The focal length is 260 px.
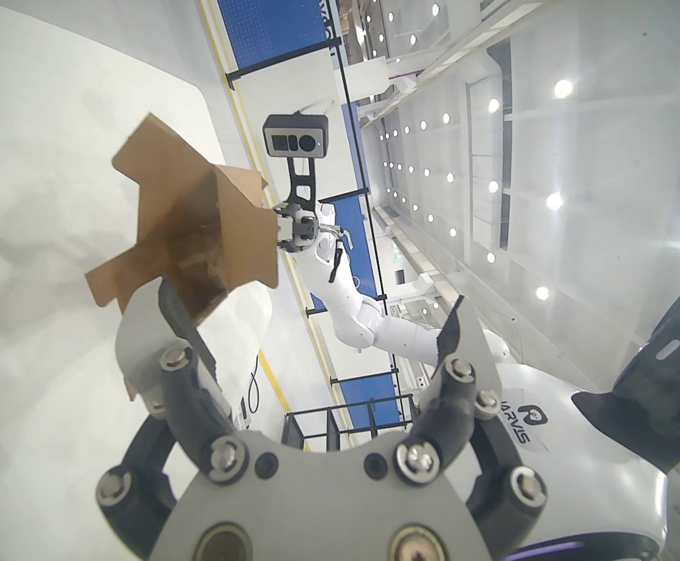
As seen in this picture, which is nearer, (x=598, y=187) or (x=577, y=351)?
(x=598, y=187)

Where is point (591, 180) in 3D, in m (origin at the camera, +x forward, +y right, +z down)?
(3.266, 3.259, -1.290)

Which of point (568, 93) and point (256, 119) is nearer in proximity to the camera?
point (256, 119)

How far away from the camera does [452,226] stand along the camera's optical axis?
623.2 centimetres

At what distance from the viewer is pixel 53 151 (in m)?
0.21

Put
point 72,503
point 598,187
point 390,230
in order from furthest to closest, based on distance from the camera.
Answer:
point 390,230, point 598,187, point 72,503

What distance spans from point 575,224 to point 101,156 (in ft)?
16.22

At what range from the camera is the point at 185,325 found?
0.287 feet

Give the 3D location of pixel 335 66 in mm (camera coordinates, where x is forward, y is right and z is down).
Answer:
(2449, -38, -2090)

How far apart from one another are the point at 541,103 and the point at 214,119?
4398 mm

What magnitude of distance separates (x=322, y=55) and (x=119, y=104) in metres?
2.85

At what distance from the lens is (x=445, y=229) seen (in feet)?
21.33

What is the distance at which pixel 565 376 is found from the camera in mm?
4082

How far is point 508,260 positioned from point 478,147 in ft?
7.43

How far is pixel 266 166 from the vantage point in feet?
9.49

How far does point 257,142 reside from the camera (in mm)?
2742

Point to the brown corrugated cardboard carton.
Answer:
[184, 228]

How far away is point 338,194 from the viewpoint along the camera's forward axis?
9.724ft
